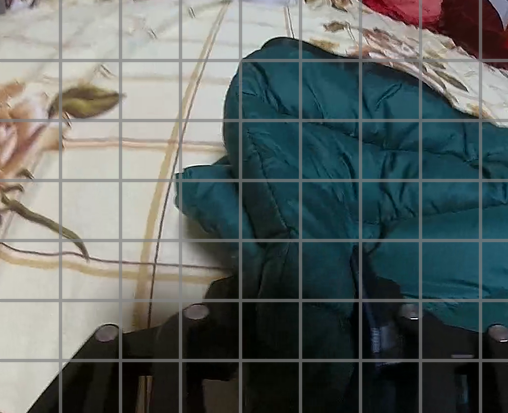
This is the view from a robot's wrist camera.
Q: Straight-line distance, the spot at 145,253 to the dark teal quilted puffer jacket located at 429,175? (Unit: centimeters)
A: 17.0
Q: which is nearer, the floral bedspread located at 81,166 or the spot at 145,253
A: spot at 145,253
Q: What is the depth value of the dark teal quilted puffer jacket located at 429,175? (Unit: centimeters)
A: 16.1
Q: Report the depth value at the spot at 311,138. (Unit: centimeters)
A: 15.7
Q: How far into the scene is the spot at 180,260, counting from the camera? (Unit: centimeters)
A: 16.1
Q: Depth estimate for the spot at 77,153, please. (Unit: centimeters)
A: 19.5
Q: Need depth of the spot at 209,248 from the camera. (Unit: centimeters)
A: 16.8
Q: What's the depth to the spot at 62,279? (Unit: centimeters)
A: 14.0
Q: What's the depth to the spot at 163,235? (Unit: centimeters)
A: 16.8
